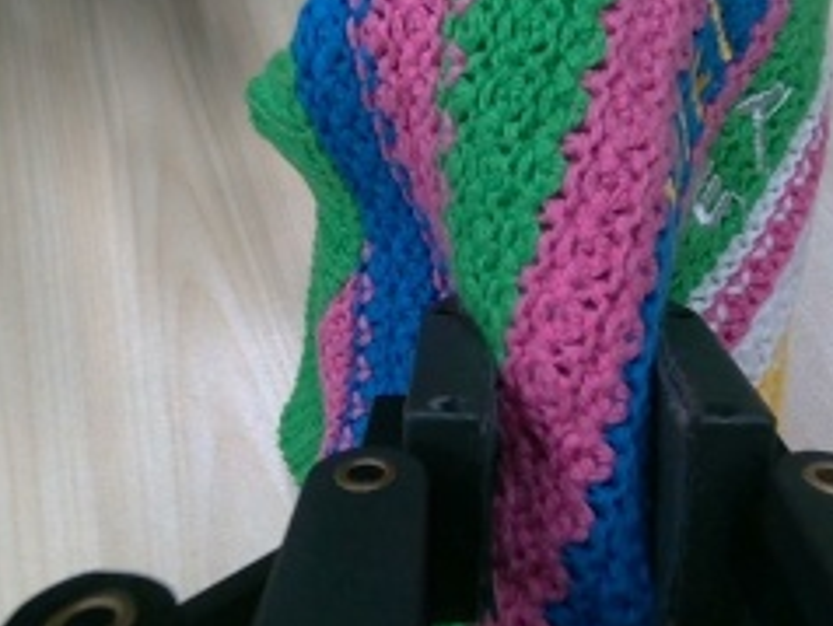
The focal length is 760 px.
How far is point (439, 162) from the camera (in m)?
0.090
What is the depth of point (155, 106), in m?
0.227
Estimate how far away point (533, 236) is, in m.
0.085
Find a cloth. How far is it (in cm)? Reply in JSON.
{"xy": [537, 96], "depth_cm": 8.6}
